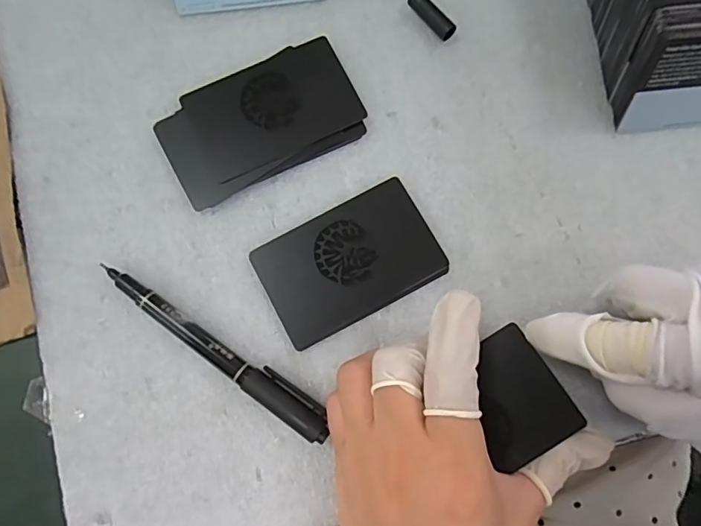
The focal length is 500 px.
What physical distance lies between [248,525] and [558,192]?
22.1cm

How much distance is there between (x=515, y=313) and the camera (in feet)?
0.807

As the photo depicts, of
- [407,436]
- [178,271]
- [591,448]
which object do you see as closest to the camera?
[407,436]

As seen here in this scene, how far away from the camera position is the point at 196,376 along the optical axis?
0.237m

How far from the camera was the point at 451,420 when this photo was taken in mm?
181

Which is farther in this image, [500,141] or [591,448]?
[500,141]

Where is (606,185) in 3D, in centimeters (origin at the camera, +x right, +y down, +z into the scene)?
(13.3, -4.1, 26.0)

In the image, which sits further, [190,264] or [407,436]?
[190,264]

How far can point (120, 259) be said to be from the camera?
24.6 centimetres

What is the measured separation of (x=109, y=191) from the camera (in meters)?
0.254

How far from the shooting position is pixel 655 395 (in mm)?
201

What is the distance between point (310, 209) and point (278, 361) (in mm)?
78

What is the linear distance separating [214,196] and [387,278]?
3.80 inches

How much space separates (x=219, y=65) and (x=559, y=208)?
0.196 metres

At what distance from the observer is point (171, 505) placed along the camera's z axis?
0.224m

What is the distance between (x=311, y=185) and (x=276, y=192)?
18 millimetres

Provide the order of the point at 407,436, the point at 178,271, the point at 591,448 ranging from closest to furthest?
the point at 407,436, the point at 591,448, the point at 178,271

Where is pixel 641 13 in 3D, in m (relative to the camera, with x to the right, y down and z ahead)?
(0.136, -0.117, 0.233)

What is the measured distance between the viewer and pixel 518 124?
26.5 centimetres

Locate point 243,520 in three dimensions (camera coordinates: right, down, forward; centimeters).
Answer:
(-4.8, 11.6, 22.4)

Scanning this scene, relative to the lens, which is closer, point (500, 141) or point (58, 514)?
point (58, 514)

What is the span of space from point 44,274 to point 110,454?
0.305 feet

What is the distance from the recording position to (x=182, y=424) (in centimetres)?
23.3
